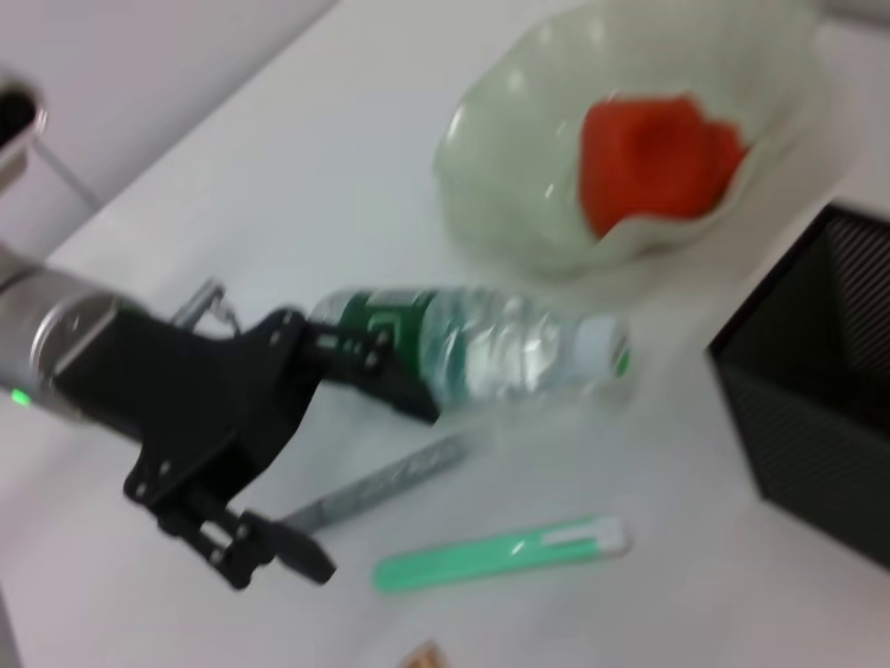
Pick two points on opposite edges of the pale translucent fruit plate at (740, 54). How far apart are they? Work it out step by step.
Real span ≈ 20.0 cm
Edge pixels: (444, 136), (797, 136)
Span in pixels = 797 − 444 = 353 px
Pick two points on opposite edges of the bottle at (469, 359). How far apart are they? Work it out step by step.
Real span ≈ 5.7 cm
Edge pixels: (468, 288), (471, 400)
Span in pixels = √((471 − 468)² + (400 − 288)²) = 112 px
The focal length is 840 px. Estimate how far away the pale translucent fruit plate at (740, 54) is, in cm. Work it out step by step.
Distance from the camera = focal length × real span / span in pixels = 840 × 20.0 / 353 = 47.6 cm
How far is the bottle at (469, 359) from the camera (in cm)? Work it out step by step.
Distance from the camera = focal length × real span / span in pixels = 840 × 5.7 / 112 = 42.8 cm
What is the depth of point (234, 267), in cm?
63.0
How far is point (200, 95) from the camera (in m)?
0.802
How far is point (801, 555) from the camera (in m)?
0.337
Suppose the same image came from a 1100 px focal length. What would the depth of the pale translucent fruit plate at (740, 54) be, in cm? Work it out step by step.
Distance from the camera = focal length × real span / span in pixels = 1100 × 20.0 / 353 = 62.3 cm
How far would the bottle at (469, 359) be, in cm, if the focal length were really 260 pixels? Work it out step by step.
Distance from the camera = focal length × real span / span in pixels = 260 × 5.7 / 112 = 13.2 cm
